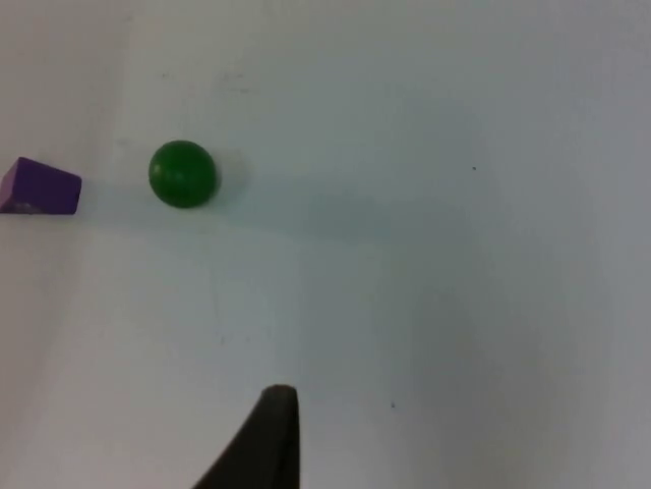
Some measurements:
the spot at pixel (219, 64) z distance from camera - 471mm
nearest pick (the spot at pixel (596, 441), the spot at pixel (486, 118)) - the spot at pixel (596, 441)
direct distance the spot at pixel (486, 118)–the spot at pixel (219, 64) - 202mm
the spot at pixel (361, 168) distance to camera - 429mm
